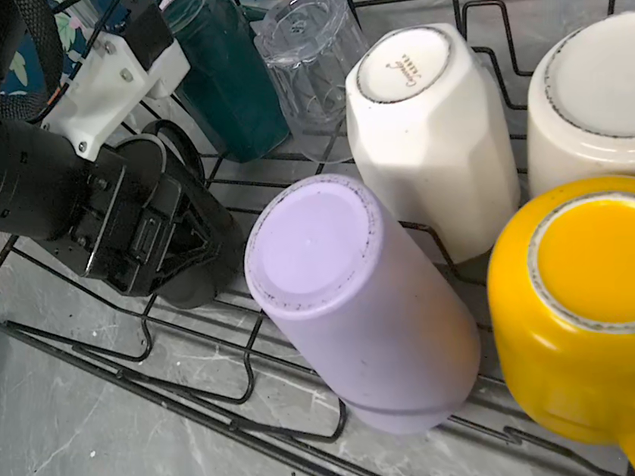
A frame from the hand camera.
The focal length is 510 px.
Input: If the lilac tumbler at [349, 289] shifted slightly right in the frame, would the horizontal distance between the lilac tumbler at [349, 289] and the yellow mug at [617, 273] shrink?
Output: yes
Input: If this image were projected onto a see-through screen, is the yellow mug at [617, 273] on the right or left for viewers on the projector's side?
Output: right
